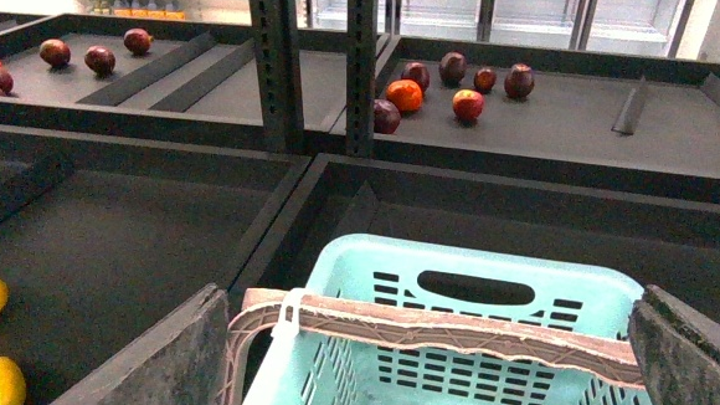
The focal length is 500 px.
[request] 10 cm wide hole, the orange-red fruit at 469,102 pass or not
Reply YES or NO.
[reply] YES
